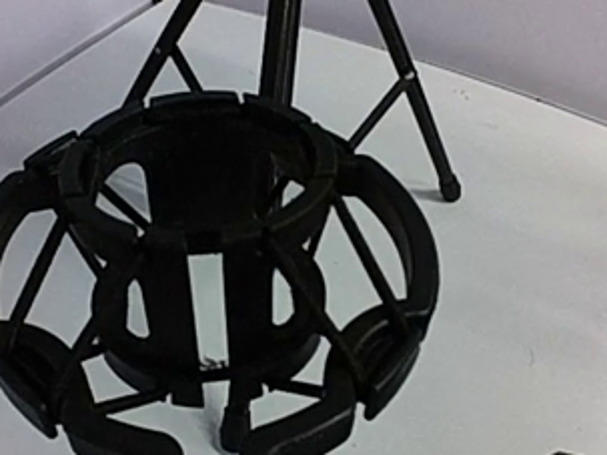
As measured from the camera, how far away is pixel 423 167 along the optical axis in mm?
627

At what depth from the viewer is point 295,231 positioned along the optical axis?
12.2 centimetres

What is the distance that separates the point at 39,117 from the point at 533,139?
0.51 meters

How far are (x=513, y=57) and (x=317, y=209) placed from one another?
2.422 ft

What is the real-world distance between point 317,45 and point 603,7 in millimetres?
341

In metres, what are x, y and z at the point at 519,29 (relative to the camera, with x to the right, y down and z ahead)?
(0.257, -0.236, 0.762)

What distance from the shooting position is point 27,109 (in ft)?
2.15

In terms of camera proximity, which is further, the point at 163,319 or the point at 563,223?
the point at 563,223

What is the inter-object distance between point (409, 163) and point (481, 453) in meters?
0.30

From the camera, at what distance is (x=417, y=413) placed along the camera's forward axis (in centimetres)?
42.7

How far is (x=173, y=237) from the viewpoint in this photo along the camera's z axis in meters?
0.12

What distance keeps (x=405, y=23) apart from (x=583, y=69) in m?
0.23

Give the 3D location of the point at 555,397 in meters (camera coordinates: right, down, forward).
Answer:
(0.176, 0.117, 0.444)

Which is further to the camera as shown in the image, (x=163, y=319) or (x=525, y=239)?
(x=525, y=239)

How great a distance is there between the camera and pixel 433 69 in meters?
0.78

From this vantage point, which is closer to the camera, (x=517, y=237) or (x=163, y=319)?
(x=163, y=319)

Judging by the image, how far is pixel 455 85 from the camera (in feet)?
2.49

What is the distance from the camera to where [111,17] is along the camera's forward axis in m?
0.83

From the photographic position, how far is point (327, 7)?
0.85m

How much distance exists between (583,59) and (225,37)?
0.43 m

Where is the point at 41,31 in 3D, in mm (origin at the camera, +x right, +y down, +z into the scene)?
(-297, -226, 718)
